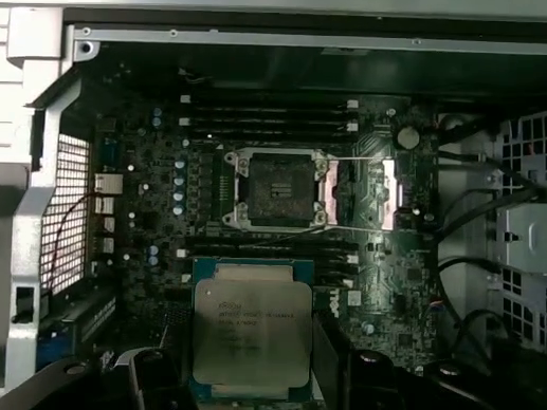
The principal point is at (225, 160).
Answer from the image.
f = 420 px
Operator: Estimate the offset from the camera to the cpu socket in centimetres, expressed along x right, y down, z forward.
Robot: (5.2, 2.5, 37.8)
